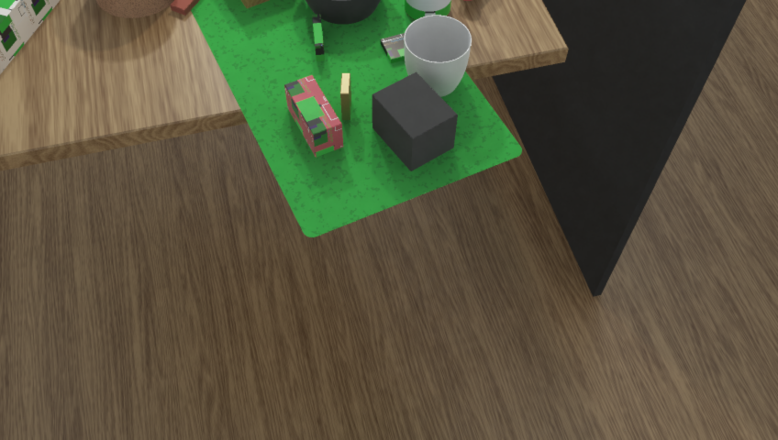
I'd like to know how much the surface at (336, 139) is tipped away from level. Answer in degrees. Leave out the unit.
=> 90
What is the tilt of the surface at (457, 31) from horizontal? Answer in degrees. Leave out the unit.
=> 88
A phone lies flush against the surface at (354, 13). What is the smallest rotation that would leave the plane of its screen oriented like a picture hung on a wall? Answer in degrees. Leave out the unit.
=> 15
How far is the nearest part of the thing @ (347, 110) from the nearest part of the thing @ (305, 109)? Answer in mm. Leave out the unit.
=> 17
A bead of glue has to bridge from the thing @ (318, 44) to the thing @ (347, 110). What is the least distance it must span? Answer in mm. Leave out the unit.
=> 75
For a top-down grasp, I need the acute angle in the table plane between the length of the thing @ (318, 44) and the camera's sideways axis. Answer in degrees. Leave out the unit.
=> 83
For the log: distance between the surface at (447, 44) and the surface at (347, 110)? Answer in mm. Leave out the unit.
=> 169
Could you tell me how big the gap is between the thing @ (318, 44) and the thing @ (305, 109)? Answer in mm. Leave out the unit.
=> 67
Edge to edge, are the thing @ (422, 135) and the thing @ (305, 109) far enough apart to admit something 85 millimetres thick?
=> no
